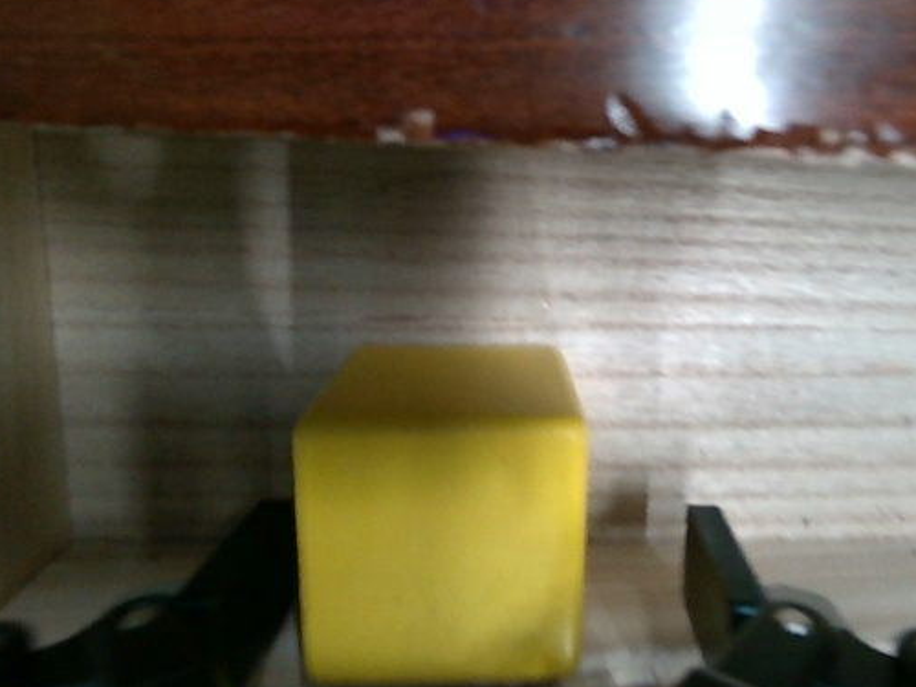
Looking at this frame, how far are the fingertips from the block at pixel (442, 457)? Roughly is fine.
6 centimeters.
